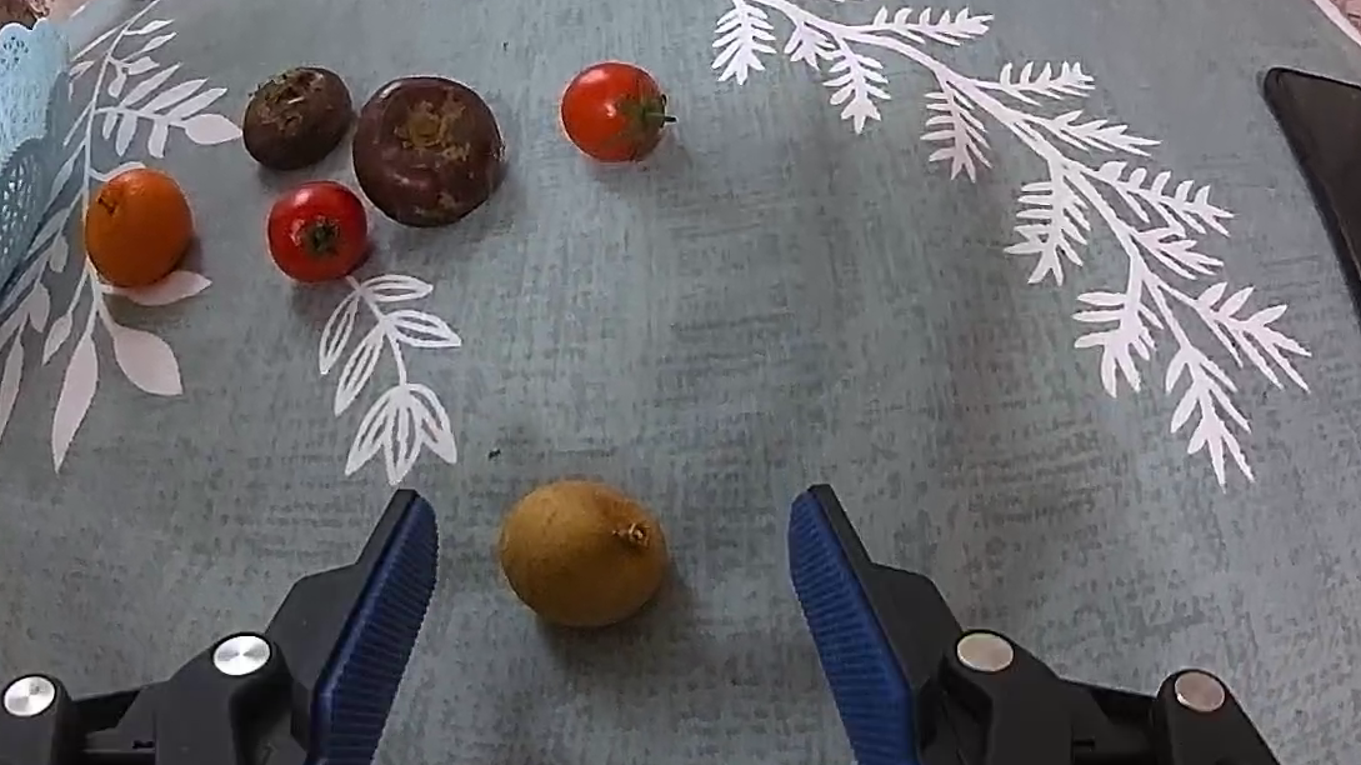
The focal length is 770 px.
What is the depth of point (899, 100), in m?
0.206
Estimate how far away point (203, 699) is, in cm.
6.3
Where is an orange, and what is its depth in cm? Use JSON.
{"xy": [138, 228], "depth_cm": 21.2}
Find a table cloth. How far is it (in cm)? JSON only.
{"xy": [745, 294], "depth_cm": 17.5}
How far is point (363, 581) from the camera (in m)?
0.091
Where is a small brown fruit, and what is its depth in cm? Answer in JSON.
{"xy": [583, 553], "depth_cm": 12.3}
